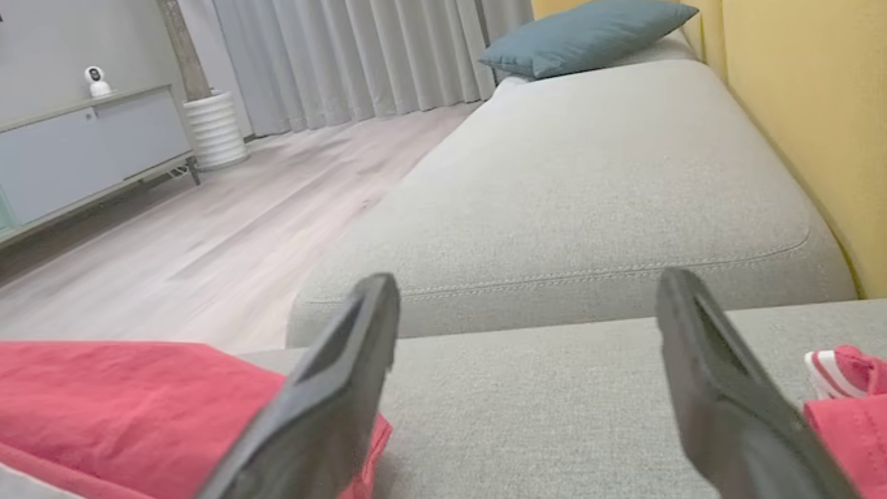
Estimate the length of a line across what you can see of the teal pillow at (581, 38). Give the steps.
Physical size ≈ 51.7 cm
Edges: (496, 69), (682, 3)
Apparent size = sqrt((682 - 496)^2 + (69 - 3)^2) = 197 px
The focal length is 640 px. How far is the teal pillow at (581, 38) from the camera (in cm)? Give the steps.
Depth = focal length * physical size / apparent size = 640 * 51.7 / 197 = 168.0 cm
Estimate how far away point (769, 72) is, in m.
0.921
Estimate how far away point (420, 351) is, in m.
0.435
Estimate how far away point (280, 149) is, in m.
3.588
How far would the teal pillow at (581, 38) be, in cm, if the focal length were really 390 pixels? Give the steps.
Depth = focal length * physical size / apparent size = 390 * 51.7 / 197 = 102.4 cm
